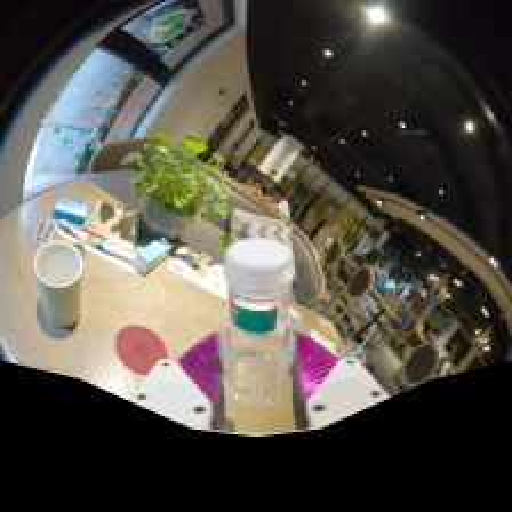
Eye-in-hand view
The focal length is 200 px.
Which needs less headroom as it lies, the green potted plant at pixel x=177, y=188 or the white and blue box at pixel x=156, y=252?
The white and blue box
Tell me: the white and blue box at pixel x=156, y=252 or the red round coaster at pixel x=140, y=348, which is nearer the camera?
The red round coaster
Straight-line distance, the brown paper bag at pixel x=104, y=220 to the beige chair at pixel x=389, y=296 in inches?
176.3 inches
